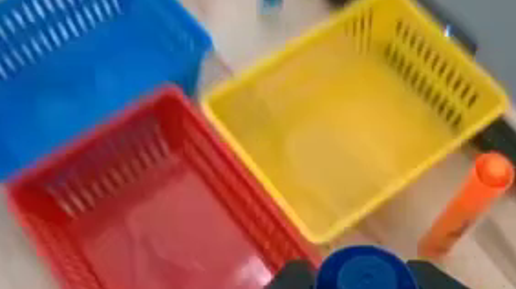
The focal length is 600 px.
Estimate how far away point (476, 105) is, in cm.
37.5
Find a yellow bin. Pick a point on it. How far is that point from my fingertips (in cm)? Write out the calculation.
Where the fingertips would meet: pixel (359, 279), depth ≈ 10.9 cm
Yellow bin: pixel (355, 108), depth ≈ 40.9 cm
Forward = object depth − fingertip depth = 40.9 − 10.9 = 30.0 cm
Right of the fingertips ≈ 2.7 cm
Down from the fingertips ≈ -6.6 cm
Straight-line distance = √(forward² + right² + down²) = √(30.0² + 2.7² + (-6.6)²) = 30.8 cm
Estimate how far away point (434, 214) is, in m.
0.385
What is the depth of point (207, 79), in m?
0.419
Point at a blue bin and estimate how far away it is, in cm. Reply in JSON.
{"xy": [37, 64], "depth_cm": 40.9}
